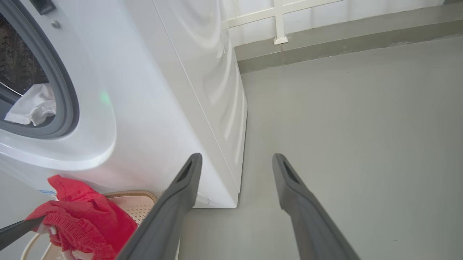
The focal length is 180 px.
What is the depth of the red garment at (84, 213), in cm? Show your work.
True size ≈ 10.9 cm
Edges: (61, 246), (99, 193)
Apparent size = √((99 − 61)² + (246 − 193)²) = 65 px
Distance = focal length × true size / apparent size = 180 × 10.9 / 65 = 30.2 cm
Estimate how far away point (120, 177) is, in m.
0.37
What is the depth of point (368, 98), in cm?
60.0
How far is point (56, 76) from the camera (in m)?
0.23
